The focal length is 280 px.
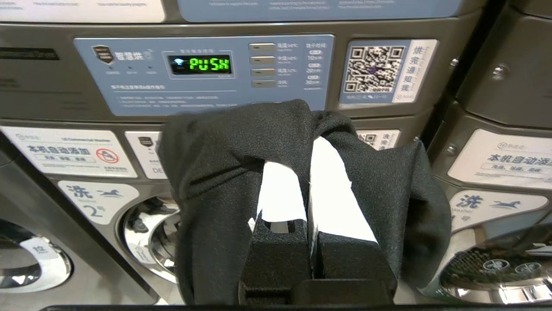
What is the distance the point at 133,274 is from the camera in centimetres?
93.2

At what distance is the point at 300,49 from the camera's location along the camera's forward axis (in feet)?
1.018

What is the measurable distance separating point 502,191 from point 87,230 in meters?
0.905

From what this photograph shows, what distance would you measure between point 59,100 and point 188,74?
7.20 inches

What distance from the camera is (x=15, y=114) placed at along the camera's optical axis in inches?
15.26

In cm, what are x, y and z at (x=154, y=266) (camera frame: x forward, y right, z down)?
(74.2, -32.5, 29.2)

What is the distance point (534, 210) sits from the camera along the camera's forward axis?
512mm

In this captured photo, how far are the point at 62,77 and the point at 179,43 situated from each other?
0.524 ft

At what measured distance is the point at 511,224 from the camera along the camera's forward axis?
55.4cm

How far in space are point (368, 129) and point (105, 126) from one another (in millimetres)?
376

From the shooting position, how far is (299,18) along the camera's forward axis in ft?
0.945

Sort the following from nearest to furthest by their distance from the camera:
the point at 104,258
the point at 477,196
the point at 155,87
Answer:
the point at 155,87, the point at 477,196, the point at 104,258

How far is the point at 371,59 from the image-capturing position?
13.05 inches

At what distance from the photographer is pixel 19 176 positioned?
21.43 inches

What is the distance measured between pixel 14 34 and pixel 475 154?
2.004 feet

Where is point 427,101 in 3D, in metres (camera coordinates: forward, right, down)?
(0.388, 0.206, -0.075)

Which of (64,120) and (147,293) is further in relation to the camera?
(147,293)

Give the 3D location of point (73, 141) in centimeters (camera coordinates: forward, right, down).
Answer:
(42.2, -30.6, -2.1)

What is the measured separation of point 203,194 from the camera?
0.135 metres

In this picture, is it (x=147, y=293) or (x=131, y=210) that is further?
(x=147, y=293)

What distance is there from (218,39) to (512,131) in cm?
40.9

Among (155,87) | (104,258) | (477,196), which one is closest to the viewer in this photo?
(155,87)

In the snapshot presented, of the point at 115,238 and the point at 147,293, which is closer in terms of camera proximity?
the point at 115,238
